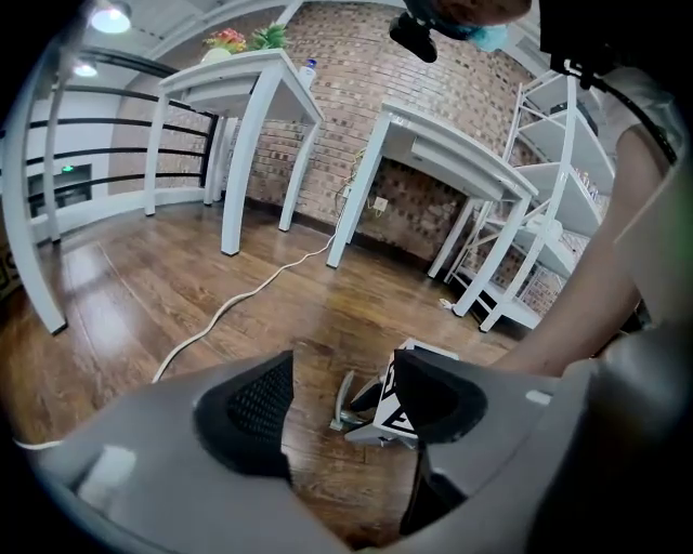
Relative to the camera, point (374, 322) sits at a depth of 0.526 m.
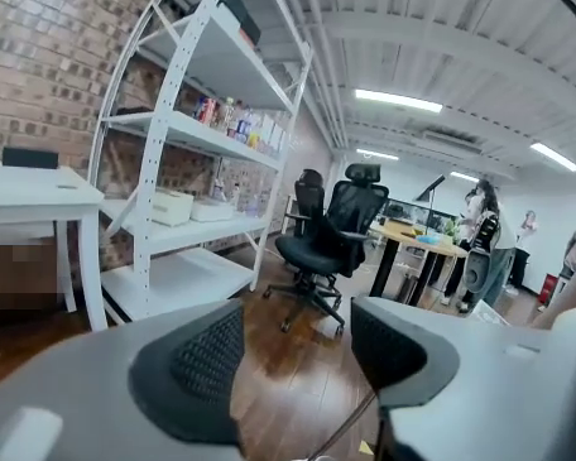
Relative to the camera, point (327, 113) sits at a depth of 3.368 m.
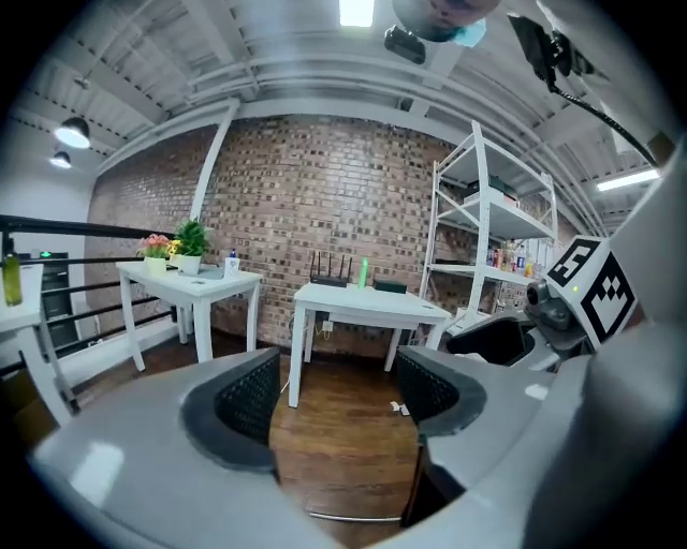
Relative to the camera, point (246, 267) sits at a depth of 1.325 m.
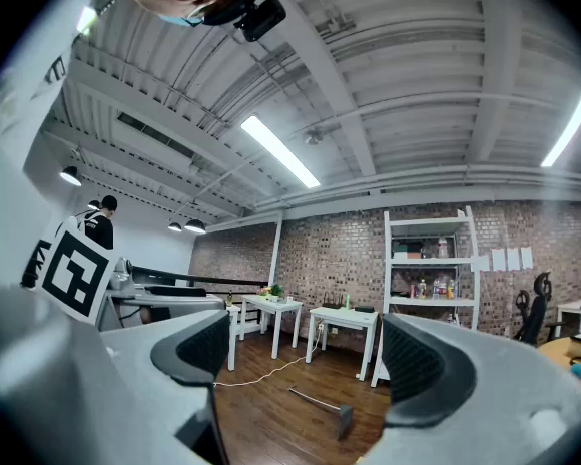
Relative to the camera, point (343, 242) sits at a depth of 2.437 m.
